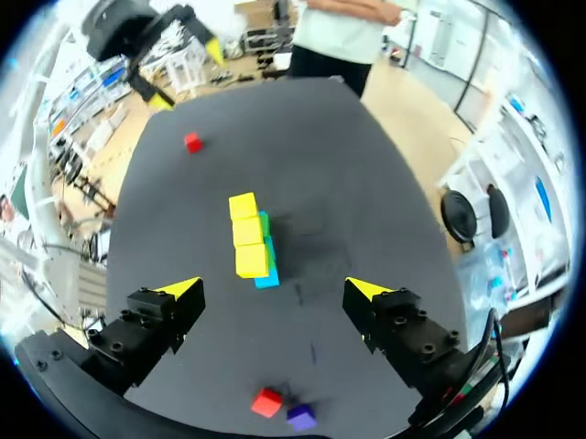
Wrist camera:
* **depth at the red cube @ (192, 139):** 370 mm.
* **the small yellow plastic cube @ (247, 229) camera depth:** 207 mm.
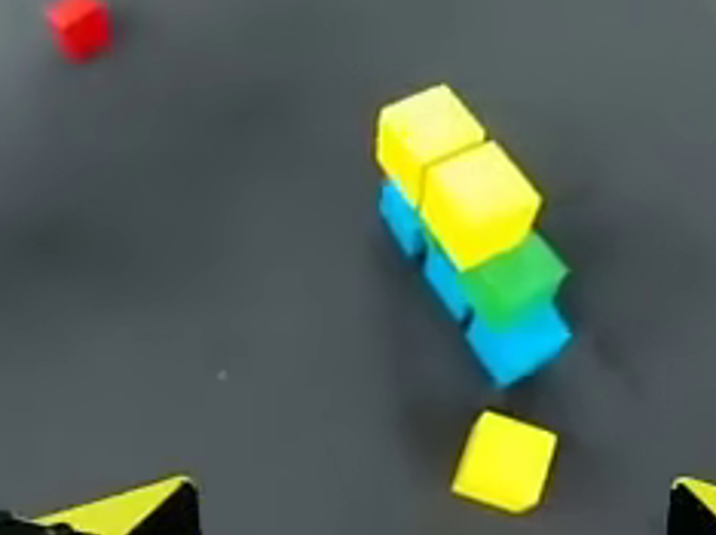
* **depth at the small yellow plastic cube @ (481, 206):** 225 mm.
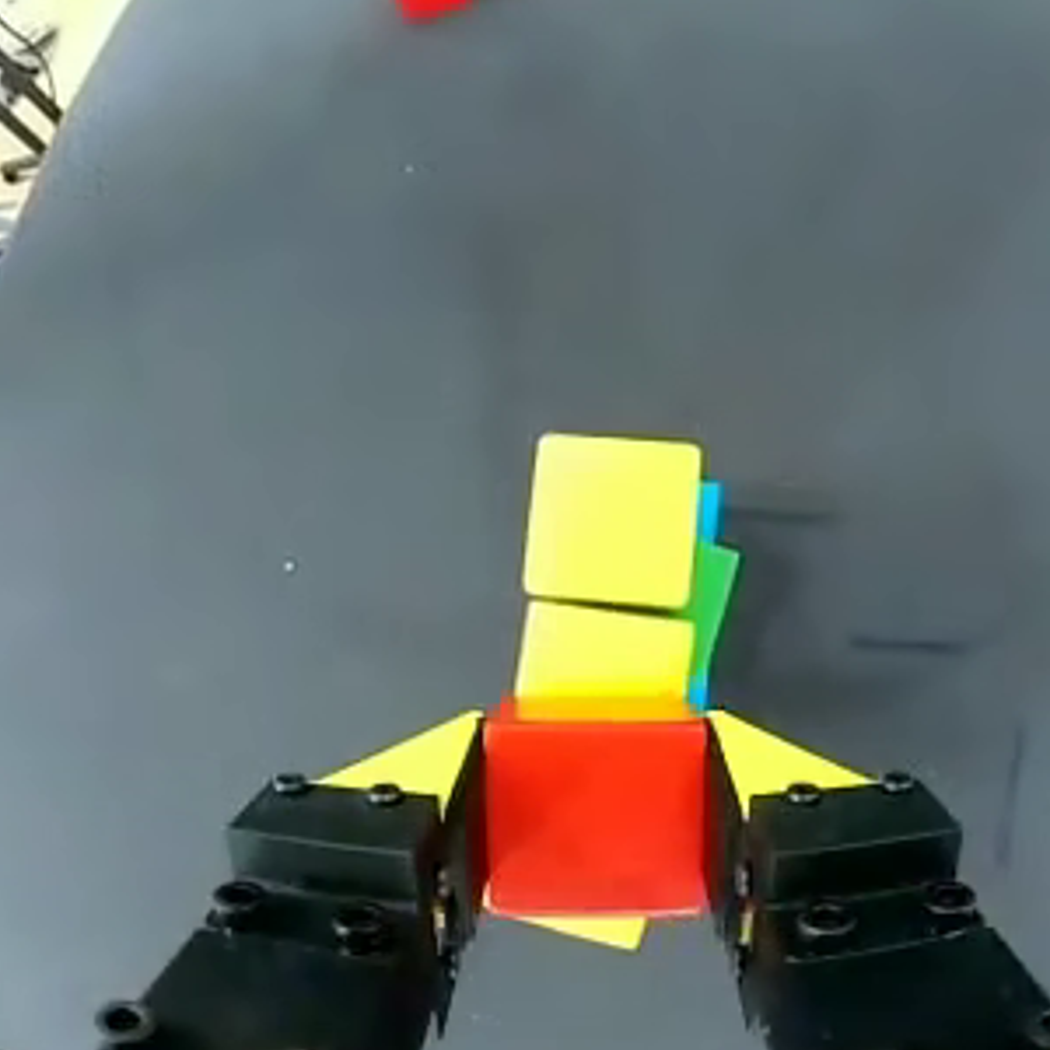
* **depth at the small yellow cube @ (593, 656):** 128 mm.
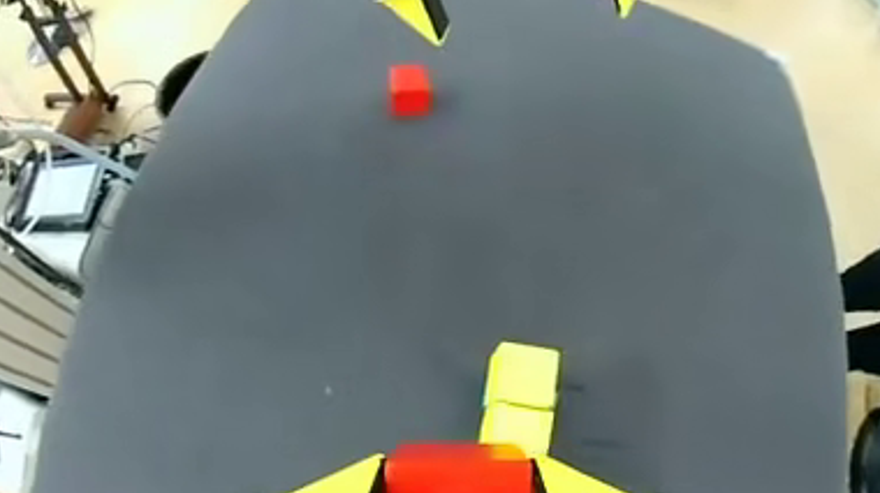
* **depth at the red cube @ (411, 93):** 380 mm.
